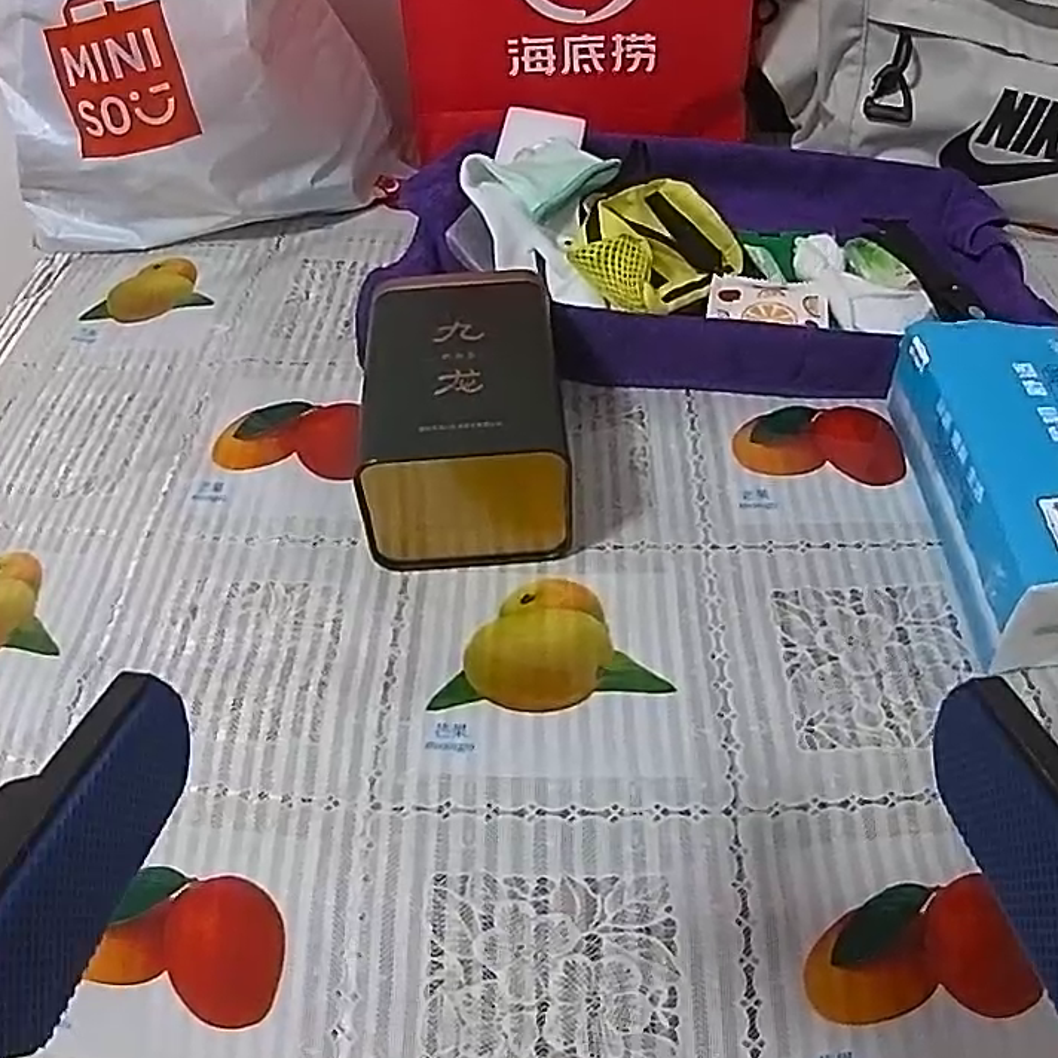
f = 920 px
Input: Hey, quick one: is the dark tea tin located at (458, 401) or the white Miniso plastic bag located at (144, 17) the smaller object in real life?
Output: The dark tea tin.
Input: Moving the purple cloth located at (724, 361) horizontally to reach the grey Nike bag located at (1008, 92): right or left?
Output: Right.
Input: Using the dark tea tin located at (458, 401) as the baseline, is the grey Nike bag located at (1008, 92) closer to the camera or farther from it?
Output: Farther.
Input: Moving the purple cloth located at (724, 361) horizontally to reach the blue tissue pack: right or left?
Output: Right.
